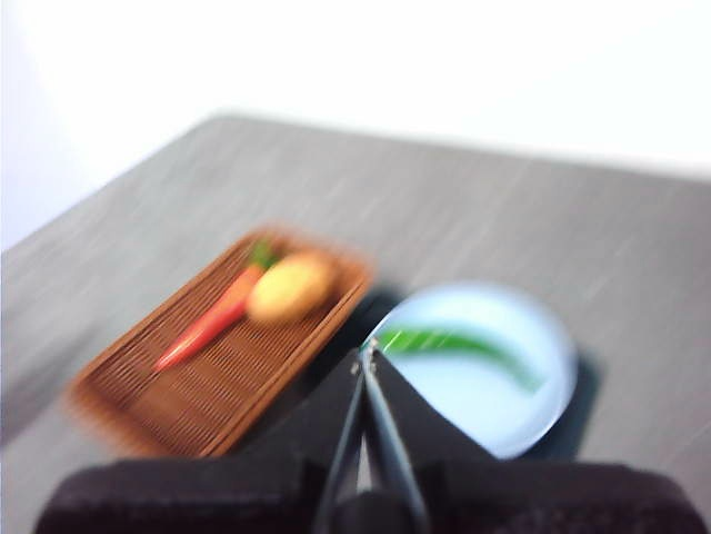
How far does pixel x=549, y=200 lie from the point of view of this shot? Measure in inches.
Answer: 26.8 in
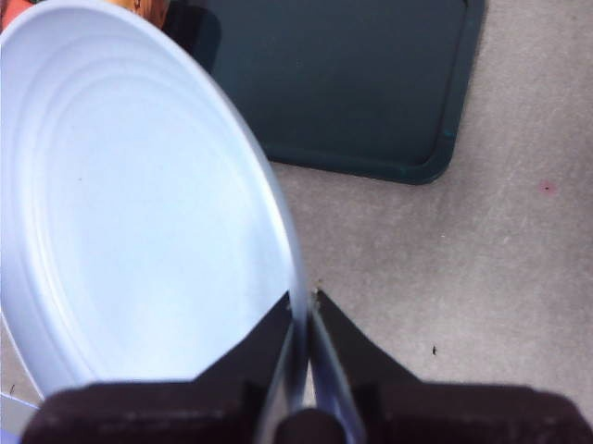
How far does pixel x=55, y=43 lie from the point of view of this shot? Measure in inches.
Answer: 6.1 in
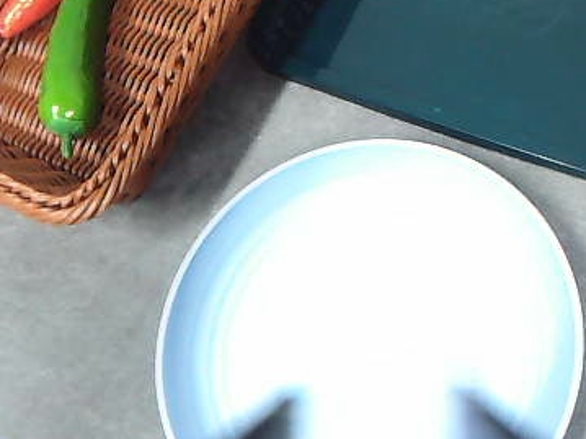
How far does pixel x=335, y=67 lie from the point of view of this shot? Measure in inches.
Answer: 16.3 in
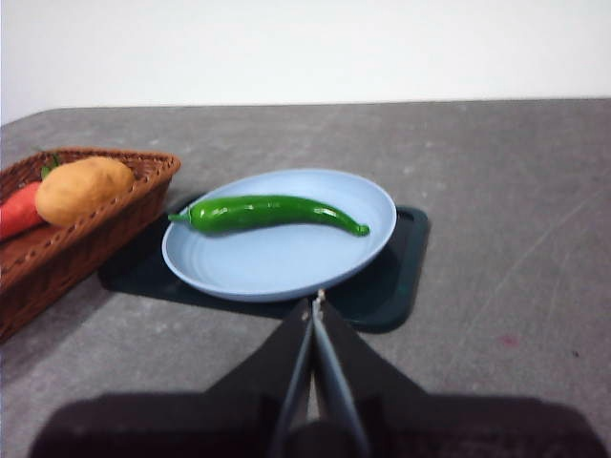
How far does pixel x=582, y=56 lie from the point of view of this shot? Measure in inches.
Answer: 24.2 in
